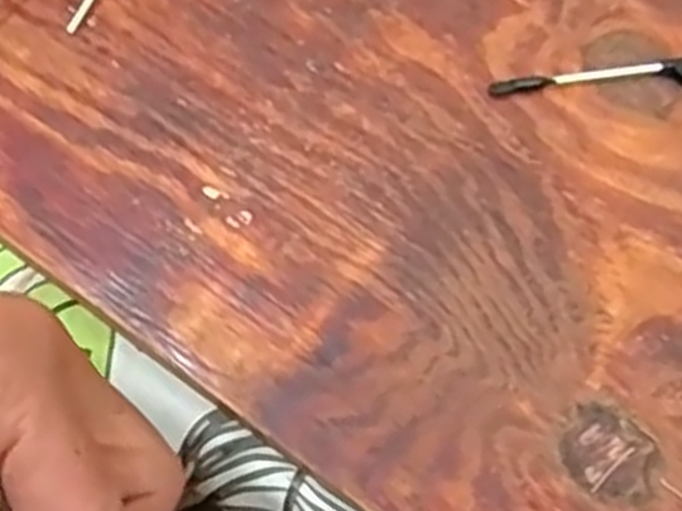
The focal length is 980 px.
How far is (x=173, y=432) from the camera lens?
310 mm

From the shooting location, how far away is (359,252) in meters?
0.32

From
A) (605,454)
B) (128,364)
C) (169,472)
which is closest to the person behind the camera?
(169,472)

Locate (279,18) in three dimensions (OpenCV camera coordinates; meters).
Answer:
(-0.022, -0.085, 0.359)

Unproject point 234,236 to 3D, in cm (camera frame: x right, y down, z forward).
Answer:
(-3.5, -0.6, 32.3)

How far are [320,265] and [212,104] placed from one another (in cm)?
7.1

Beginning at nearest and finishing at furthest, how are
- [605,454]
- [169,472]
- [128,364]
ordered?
1. [169,472]
2. [605,454]
3. [128,364]

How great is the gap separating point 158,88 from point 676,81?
182 mm

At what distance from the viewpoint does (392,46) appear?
0.35 m

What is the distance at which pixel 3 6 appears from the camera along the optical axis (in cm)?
36.0

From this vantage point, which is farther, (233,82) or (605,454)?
(233,82)

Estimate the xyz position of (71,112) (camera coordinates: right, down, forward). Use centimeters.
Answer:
(-9.2, -4.9, 34.3)

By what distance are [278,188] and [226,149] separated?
0.076ft

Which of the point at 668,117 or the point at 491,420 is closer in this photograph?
the point at 491,420

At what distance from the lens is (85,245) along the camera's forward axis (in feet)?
1.05

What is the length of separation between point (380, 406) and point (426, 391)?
15 millimetres

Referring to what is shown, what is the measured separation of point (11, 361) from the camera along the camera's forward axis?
8.03 inches

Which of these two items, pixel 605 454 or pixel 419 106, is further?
pixel 419 106

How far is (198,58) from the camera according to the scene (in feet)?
1.15

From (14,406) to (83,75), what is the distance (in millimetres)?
176

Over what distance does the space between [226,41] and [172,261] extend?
0.292ft

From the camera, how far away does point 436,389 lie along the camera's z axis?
0.984ft

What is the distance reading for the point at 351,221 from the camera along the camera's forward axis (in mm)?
324
